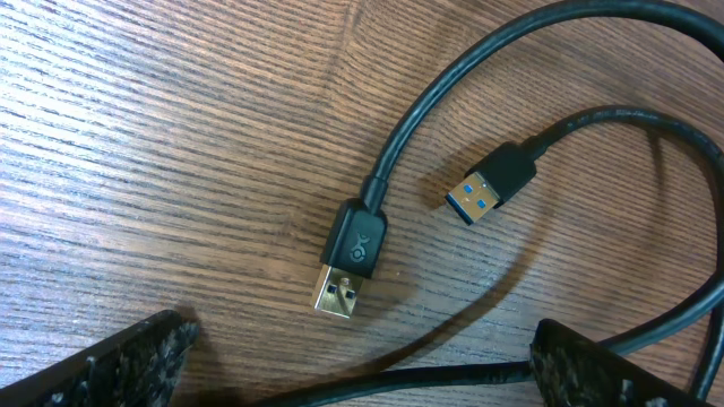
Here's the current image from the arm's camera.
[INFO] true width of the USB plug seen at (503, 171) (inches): 0.6
